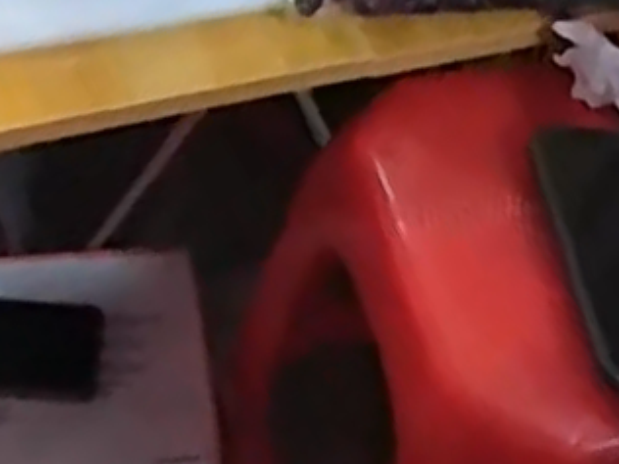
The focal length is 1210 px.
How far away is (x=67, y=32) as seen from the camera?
0.650m

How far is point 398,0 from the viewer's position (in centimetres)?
67.2

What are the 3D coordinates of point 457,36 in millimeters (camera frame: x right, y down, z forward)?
(81, -109, 684)

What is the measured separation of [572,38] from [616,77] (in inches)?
1.26

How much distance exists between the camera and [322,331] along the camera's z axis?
0.857m

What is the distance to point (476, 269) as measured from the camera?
2.178 feet

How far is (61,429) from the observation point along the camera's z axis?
2.732 feet

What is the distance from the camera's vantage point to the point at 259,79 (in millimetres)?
653

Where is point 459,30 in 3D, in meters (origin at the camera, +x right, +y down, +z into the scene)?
(0.082, -0.112, 0.683)

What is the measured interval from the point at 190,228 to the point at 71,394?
0.948 feet

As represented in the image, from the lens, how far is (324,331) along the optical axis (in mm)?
857

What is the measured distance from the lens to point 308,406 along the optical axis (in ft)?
2.737

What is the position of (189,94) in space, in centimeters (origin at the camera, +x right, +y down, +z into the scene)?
(-6.4, -7.2, 63.7)

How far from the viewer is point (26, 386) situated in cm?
88.1

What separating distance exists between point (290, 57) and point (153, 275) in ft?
0.900

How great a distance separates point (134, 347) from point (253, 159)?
267mm
